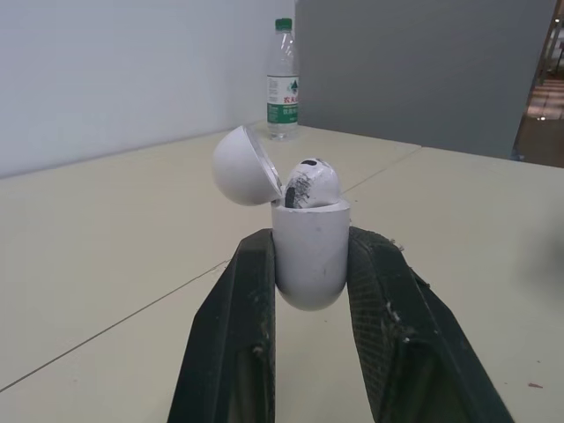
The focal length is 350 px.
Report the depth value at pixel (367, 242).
8.1 centimetres

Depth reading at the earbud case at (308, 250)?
8.2 centimetres

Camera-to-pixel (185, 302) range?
25.9 centimetres

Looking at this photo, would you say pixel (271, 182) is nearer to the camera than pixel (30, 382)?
yes

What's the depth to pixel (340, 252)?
8.5 centimetres

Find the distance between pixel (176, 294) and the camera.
26.7 centimetres

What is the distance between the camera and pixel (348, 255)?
8.8 centimetres

